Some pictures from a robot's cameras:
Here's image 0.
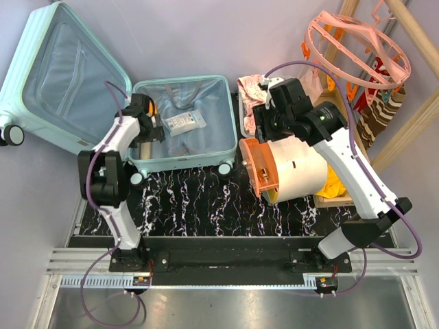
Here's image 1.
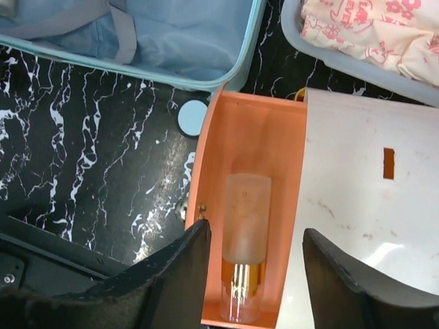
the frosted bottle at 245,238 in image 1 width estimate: 3.5 cm
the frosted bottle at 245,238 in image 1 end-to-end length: 12.1 cm
